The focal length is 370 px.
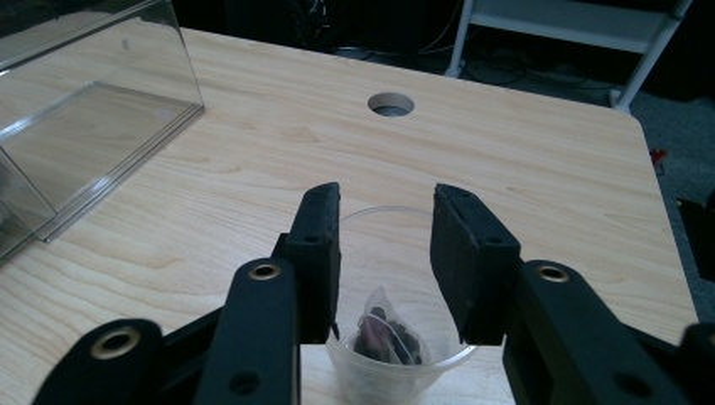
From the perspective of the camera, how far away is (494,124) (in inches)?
14.71

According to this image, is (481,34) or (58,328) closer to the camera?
(58,328)

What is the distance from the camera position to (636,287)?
24.3 cm

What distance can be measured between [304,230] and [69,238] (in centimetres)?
26.6

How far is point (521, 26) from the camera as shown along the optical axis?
1499 millimetres

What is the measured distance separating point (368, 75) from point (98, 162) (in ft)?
0.962

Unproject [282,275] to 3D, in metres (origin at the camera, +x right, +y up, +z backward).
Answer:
(-0.014, -0.014, -0.069)

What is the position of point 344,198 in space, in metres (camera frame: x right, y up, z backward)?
(-0.010, 0.003, -0.295)

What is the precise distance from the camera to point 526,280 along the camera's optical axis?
0.068 m

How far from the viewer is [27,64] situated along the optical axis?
21.9cm

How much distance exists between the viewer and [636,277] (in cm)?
24.9

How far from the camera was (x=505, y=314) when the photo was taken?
0.258 feet

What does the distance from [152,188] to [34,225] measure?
0.255 feet

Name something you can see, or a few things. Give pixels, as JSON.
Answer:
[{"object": "small clear plastic cup", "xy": [397, 355]}]

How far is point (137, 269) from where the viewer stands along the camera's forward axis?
24.4 centimetres

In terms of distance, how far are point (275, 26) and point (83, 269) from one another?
152.1cm

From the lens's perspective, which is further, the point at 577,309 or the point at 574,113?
the point at 574,113
